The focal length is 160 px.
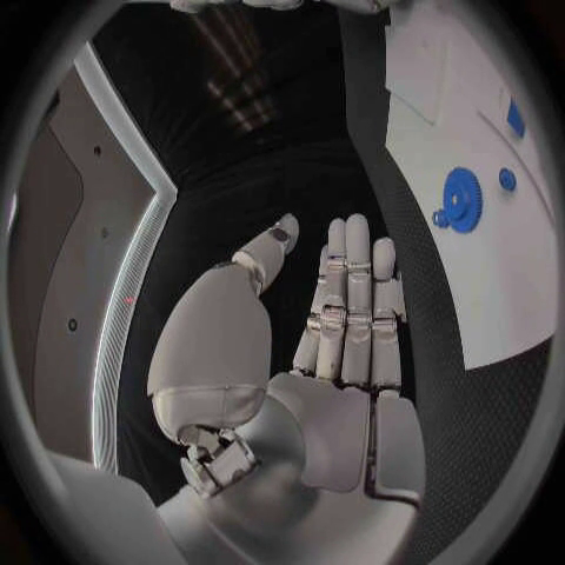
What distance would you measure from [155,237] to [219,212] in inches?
32.22

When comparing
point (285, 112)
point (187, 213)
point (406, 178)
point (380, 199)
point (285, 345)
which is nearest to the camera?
point (406, 178)

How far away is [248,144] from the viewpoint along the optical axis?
1.149 meters

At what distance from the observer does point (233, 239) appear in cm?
95.7

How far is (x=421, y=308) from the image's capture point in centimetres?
22.3

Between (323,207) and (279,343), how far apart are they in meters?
0.626

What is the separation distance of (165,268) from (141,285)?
1.183ft

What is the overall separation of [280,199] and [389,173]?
0.758m

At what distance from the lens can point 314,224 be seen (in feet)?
2.731

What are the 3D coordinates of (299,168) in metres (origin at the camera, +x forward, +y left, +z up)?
(1.021, -0.102, 0.647)

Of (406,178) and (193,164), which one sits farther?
(193,164)

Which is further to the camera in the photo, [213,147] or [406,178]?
[213,147]

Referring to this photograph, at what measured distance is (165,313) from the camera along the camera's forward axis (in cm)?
93.6

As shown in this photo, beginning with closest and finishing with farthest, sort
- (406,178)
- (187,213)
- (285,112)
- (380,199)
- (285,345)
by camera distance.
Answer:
(406,178), (380,199), (285,345), (285,112), (187,213)

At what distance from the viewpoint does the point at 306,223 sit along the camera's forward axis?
0.849 metres

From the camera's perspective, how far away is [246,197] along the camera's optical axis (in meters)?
1.066

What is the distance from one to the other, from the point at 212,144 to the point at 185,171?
0.452m

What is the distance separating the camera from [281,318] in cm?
70.4

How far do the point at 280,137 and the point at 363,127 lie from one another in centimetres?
95.4

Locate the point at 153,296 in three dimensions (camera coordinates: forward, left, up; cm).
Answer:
(104.3, 106.6, -8.2)

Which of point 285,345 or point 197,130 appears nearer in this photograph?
point 285,345

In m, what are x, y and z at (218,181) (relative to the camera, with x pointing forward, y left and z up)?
(1.268, 0.602, 0.736)

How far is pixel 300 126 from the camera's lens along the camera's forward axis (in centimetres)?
100.9
